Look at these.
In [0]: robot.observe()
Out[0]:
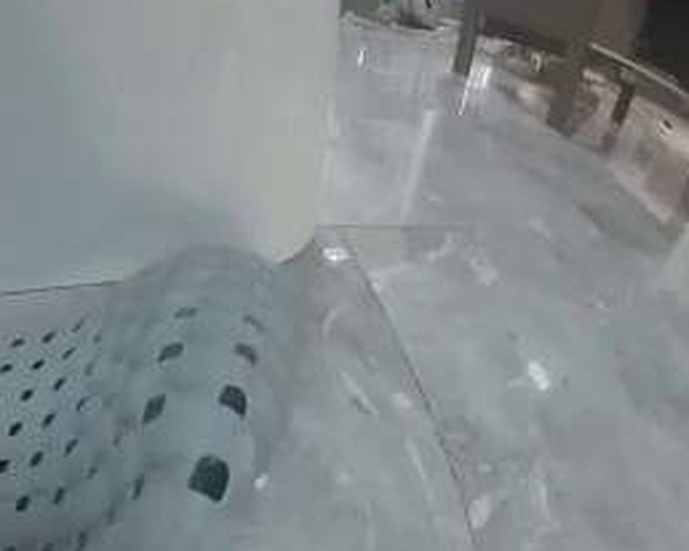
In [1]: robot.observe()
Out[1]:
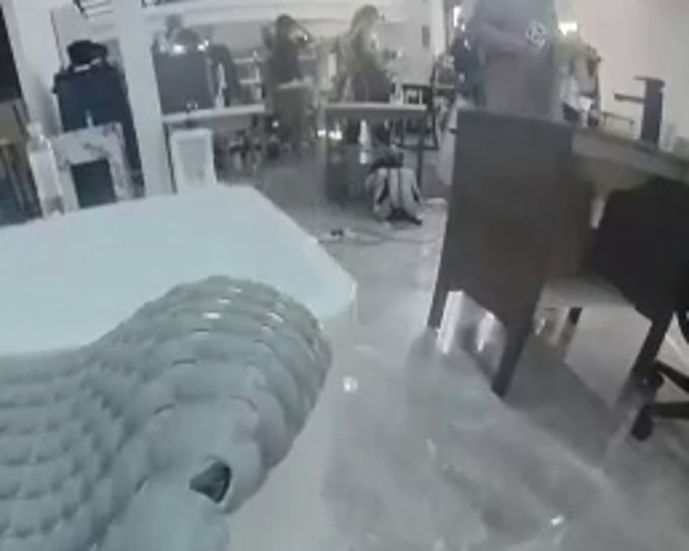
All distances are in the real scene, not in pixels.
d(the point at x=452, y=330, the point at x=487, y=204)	50.8 centimetres
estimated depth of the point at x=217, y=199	89.3 centimetres
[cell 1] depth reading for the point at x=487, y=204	137.7 centimetres
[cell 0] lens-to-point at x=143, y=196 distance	27.8 centimetres
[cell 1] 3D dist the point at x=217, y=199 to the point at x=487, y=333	120.7 centimetres
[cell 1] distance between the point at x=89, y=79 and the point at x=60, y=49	139.1 centimetres
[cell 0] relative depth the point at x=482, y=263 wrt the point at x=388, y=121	-32.0 centimetres
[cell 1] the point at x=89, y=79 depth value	275.1 centimetres
